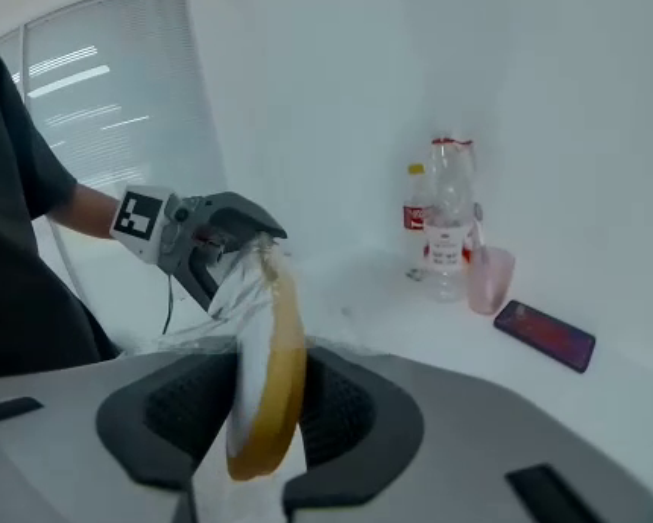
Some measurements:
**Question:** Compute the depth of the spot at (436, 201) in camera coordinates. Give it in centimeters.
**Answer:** Maybe 42.1 cm.

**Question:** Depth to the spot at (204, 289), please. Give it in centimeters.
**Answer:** Depth: 23.7 cm.

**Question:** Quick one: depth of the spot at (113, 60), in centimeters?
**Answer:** I'd say 63.5 cm.

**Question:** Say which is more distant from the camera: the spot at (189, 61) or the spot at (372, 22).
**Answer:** The spot at (189, 61) is more distant.

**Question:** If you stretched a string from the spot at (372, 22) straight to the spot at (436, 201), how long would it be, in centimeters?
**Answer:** ~40.2 cm

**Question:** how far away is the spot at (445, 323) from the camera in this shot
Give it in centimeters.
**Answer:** I'd estimate 40.1 cm.

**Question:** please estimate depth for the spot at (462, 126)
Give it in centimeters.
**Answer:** Around 33.9 cm.

